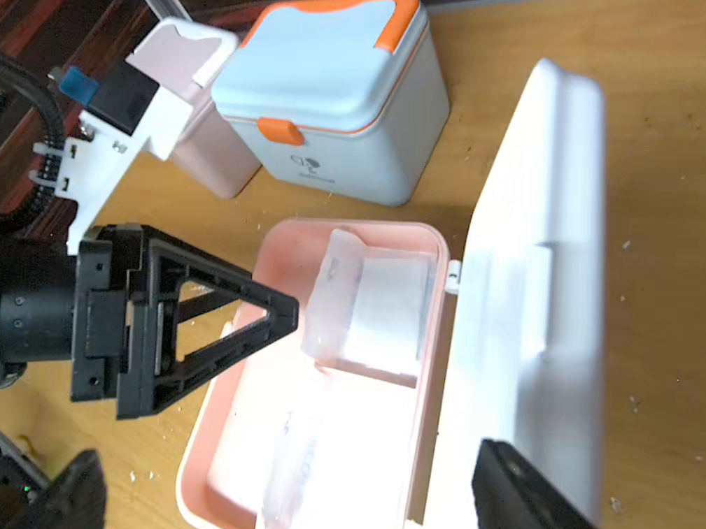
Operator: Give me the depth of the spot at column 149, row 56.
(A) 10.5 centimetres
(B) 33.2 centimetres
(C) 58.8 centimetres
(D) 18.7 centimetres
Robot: C
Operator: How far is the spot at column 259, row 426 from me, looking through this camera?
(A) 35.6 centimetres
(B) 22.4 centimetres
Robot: A
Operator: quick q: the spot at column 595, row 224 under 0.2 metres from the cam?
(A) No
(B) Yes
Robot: B
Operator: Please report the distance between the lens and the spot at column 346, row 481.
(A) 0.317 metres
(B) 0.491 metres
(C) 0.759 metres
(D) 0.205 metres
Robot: A
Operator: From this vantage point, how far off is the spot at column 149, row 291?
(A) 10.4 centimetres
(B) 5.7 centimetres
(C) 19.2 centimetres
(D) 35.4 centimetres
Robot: C
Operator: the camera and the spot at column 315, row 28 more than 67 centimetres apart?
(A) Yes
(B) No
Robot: B
